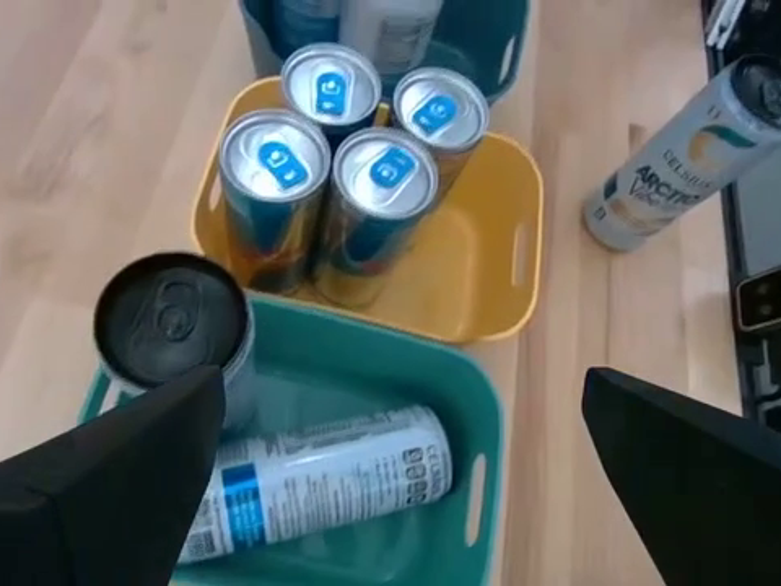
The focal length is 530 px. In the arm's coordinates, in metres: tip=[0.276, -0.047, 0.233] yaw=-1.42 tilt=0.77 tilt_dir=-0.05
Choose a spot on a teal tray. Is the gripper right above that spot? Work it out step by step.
Teal tray: pixel (342, 368)
Spot straight below the gripper: (320, 470)
Gap right in the image: about 0.015 m
Gap up in the image: about 0.064 m
Image right, in the arm's axes = (cos(yaw), sin(yaw)) = (cos(-1.42), sin(-1.42)) = (0.150, -0.989)
Image up, in the arm's axes = (-sin(yaw), cos(yaw)) = (0.989, 0.150)
Move = gap right * image right + gap up * image up = 0.015 * (0.150, -0.989) + 0.064 * (0.989, 0.150) = (0.066, -0.005) m
Goal = tip + move = (0.276, -0.047) + (0.066, -0.005) = (0.342, -0.052) m
Distance to move = sqrt(0.066^2 + (-0.005)^2) = 0.066 m
Lined up (within 0.02 m)? 0.066 >= 0.02, so no
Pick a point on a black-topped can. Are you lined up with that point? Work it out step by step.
Black-topped can: pixel (173, 326)
Spot straight below the gripper: (320, 470)
Gap right in the image: about -0.066 m
Gap up in the image: about 0.039 m
Image right, in the arm's axes = (cos(yaw), sin(yaw)) = (cos(-1.42), sin(-1.42)) = (0.150, -0.989)
Image up, in the arm's axes = (-sin(yaw), cos(yaw)) = (0.989, 0.150)
Move = gap right * image right + gap up * image up = -0.066 * (0.150, -0.989) + 0.039 * (0.989, 0.150) = (0.029, 0.071) m
Goal = tip + move = (0.276, -0.047) + (0.029, 0.071) = (0.305, 0.024) m
Distance to move = sqrt(0.029^2 + 0.071^2) = 0.077 m
Lined up (within 0.02 m)? 0.077 >= 0.02, so no
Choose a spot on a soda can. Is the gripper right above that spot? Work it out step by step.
Soda can: pixel (744, 116)
Spot straight below the gripper: (320, 470)
Gap right in the image: about 0.220 m
Gap up in the image: about 0.183 m
Image right, in the arm's axes = (cos(yaw), sin(yaw)) = (cos(-1.42), sin(-1.42)) = (0.150, -0.989)
Image up, in the arm's axes = (-sin(yaw), cos(yaw)) = (0.989, 0.150)
Move = gap right * image right + gap up * image up = 0.220 * (0.150, -0.989) + 0.183 * (0.989, 0.150) = (0.214, -0.190) m
Goal = tip + move = (0.276, -0.047) + (0.214, -0.190) = (0.490, -0.237) m
Distance to move = sqrt(0.214^2 + (-0.190)^2) = 0.286 m
Lined up (within 0.02 m)? 0.286 >= 0.02, so no
